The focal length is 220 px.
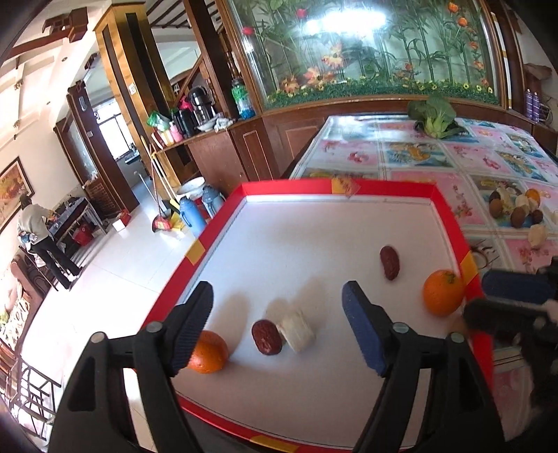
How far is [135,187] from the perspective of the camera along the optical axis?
3.10 m

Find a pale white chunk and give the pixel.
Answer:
[296, 331]

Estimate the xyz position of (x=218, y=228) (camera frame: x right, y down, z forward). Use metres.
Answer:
(-0.067, -0.002, 0.243)

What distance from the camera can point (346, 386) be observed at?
103 mm

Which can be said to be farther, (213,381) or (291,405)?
(213,381)

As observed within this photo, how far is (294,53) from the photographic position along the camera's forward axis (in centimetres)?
99.6

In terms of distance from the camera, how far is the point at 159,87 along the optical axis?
144.0cm

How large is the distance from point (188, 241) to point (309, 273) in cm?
167.3

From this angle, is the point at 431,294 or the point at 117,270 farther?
the point at 117,270

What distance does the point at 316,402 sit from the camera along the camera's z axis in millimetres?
99

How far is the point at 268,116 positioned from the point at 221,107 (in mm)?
363

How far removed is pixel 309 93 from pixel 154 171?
1521mm

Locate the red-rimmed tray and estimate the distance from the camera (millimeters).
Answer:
(223,223), 252 millimeters

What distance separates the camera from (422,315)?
122mm

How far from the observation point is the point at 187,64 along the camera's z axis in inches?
127.61

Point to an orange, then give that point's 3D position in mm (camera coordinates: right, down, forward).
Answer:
(208,352), at (-44, 80, 118)

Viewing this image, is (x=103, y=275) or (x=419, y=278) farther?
(x=103, y=275)

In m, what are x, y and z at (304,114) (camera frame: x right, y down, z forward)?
(0.175, -0.720, 1.195)

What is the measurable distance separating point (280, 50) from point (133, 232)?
2432 mm

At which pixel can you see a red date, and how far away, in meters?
[267, 337], 0.131 meters

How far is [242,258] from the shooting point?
215 millimetres
